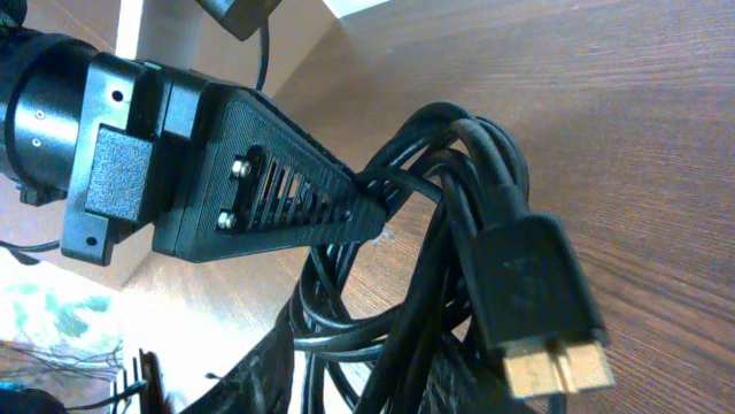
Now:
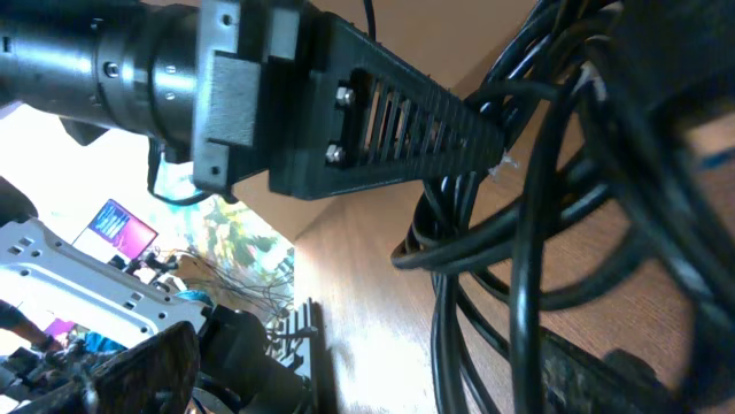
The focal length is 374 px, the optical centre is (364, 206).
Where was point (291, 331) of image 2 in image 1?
[119, 392]
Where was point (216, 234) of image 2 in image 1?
[25, 308]
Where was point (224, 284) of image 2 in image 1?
[48, 366]
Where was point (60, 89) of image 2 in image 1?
out of view
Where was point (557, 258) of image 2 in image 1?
hidden
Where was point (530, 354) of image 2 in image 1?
on the gripper
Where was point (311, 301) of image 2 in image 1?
[142, 353]
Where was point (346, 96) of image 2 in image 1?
moved
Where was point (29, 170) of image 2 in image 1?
out of view
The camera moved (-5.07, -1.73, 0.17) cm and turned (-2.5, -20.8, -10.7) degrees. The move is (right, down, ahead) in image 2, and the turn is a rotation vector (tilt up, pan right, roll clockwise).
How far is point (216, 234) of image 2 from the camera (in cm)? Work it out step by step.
Match in image 1: (25, 308)
Lens distortion: small
Without the rotation = (25, 308) rotated by (2.5, 20.8, 10.7) degrees = (210, 232)
Parallax in x = 210 − 216 = -6 px, too small to triangulate
Depth by eye ≈ 243.9 cm
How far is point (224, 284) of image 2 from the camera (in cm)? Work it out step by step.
Match in image 1: (48, 366)
Lens distortion: small
Without the rotation = (48, 366) rotated by (2.5, 20.8, 10.7) degrees = (218, 280)
Parallax in x = 218 − 224 = -6 px, too small to triangulate
Depth by eye ≈ 240.1 cm
